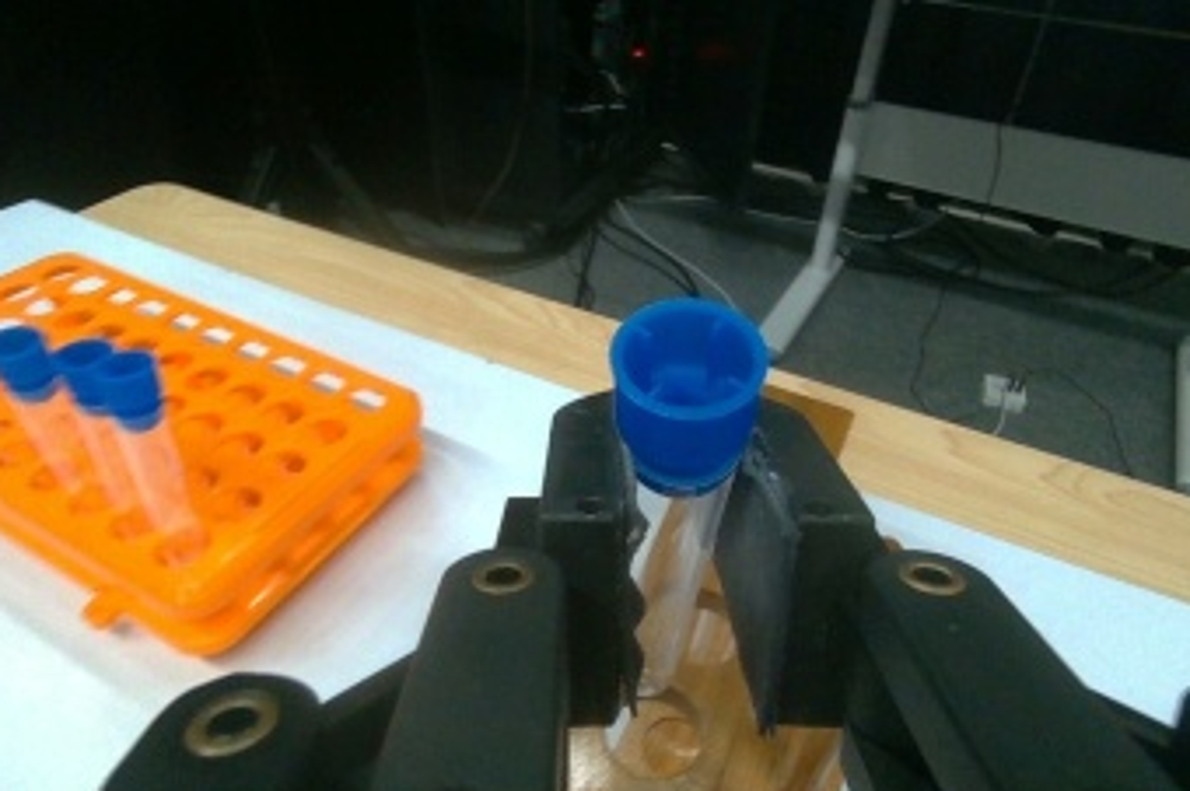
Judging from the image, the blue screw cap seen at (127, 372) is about 2cm long.
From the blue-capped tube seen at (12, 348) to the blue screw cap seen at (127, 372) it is 4cm.
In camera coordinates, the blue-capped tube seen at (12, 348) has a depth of 22cm.
